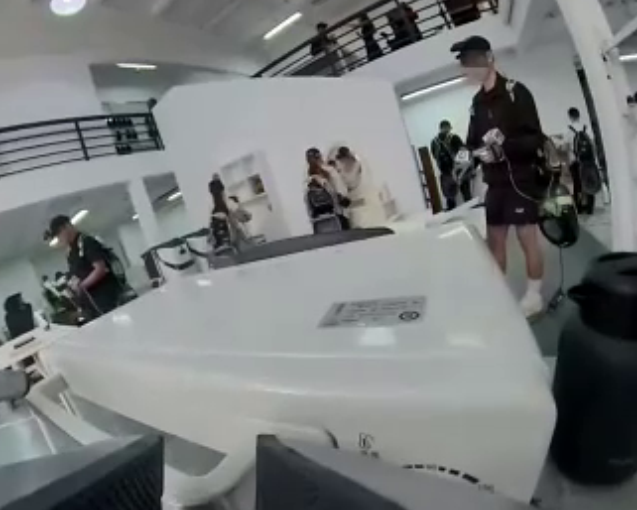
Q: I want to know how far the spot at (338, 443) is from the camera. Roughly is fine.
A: 10 centimetres
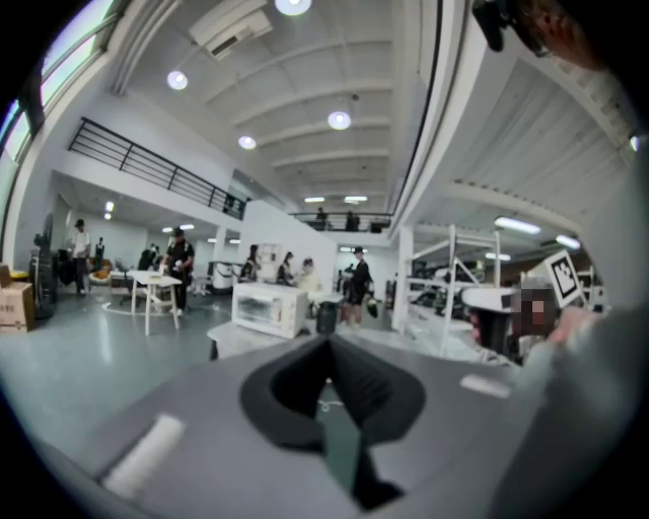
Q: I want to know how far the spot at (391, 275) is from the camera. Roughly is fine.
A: 604 centimetres
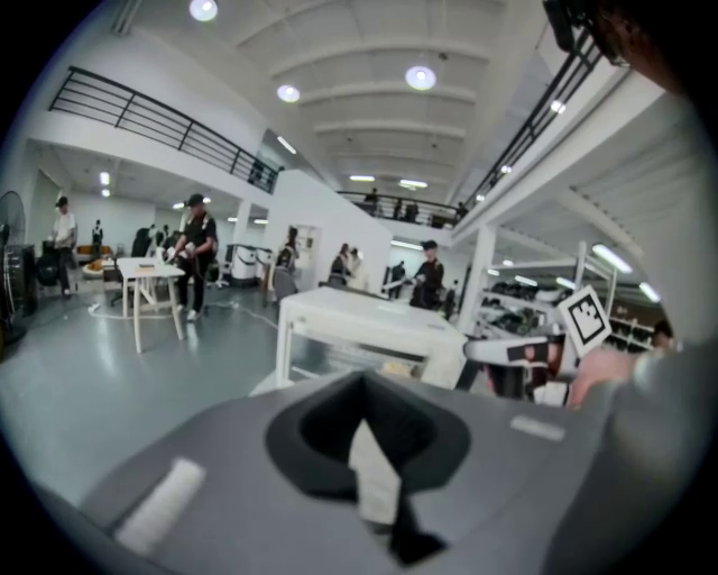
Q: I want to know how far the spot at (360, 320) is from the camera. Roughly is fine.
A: 34 centimetres
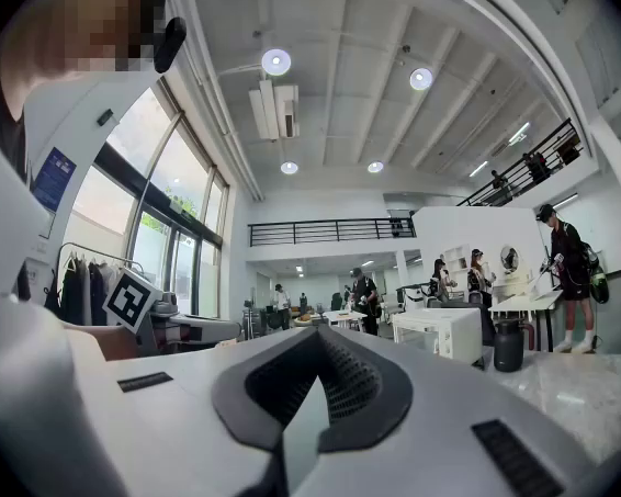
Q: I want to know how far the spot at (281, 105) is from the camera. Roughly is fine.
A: 307 centimetres
